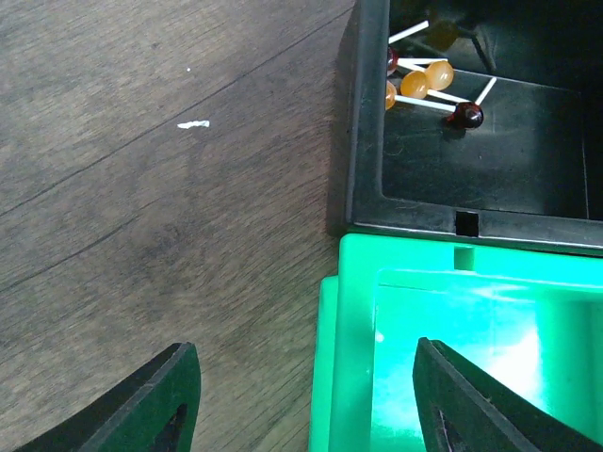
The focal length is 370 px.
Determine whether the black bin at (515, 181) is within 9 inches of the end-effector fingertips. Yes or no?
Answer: yes
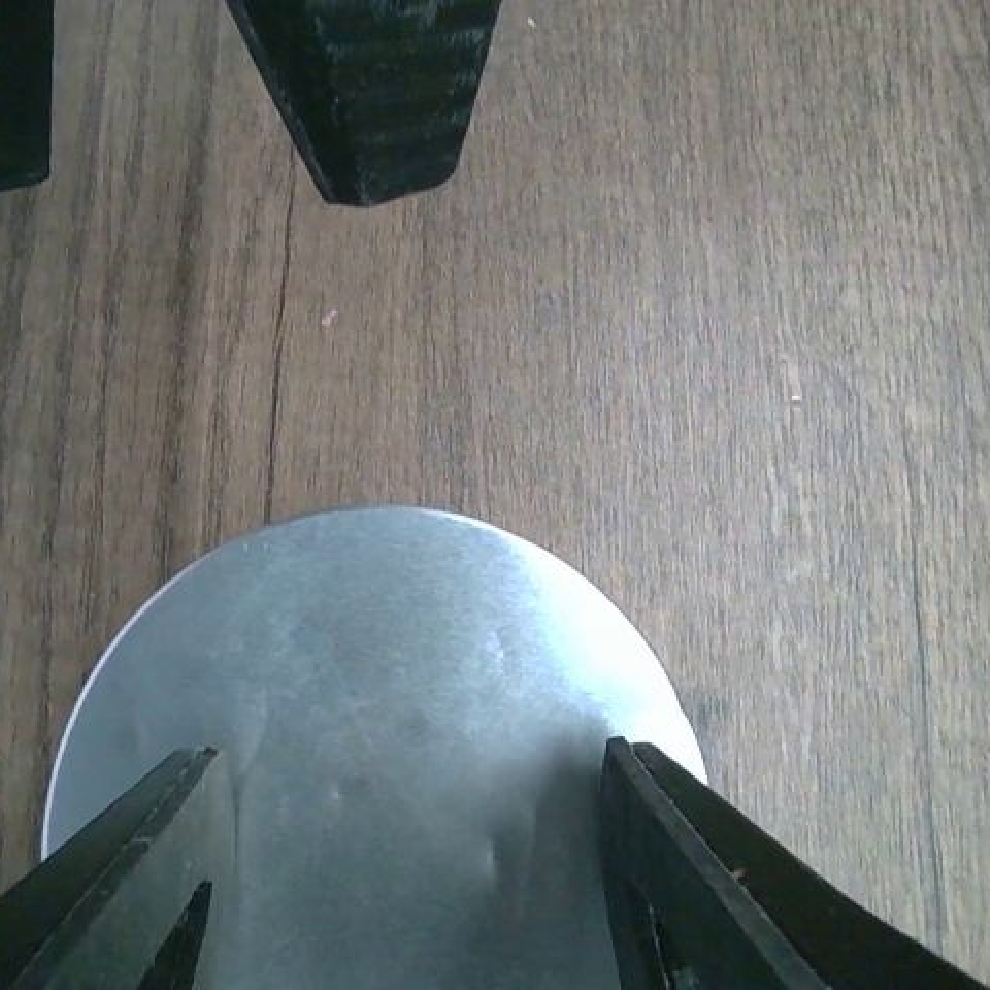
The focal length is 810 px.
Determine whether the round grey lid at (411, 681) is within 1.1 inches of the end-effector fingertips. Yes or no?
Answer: yes
